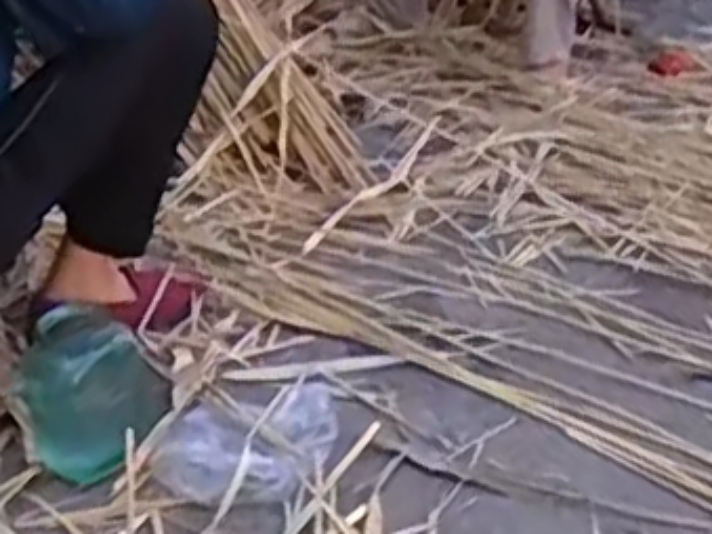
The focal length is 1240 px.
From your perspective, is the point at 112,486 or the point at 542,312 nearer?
the point at 112,486

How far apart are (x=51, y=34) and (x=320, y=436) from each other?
478mm

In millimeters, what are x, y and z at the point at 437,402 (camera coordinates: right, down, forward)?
(88, 145, 1320)

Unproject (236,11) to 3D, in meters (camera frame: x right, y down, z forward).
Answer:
(-0.172, -0.368, 1.800)

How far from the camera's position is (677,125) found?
171.8cm

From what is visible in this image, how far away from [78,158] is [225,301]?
0.266 metres

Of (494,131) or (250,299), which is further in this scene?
(494,131)

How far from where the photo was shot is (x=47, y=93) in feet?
4.103

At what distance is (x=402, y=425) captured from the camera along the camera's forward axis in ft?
4.177

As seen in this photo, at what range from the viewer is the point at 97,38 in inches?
48.85

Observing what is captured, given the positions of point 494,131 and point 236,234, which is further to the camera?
point 494,131

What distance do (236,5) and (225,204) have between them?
0.332m

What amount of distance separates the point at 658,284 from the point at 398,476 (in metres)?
0.445

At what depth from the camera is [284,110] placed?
1.706 m

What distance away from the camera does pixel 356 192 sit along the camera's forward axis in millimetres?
1654

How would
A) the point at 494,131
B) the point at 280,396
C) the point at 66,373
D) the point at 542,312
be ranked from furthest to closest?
the point at 494,131 > the point at 542,312 > the point at 280,396 > the point at 66,373

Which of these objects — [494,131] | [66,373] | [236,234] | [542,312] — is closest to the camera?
[66,373]

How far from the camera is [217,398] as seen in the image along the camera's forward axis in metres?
1.310

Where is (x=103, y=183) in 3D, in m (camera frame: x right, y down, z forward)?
(-0.272, -0.090, 1.351)

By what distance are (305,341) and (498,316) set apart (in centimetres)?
23.1

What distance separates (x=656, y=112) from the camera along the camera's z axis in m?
1.776

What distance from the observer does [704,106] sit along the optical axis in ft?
5.827

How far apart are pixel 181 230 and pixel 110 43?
14.48 inches
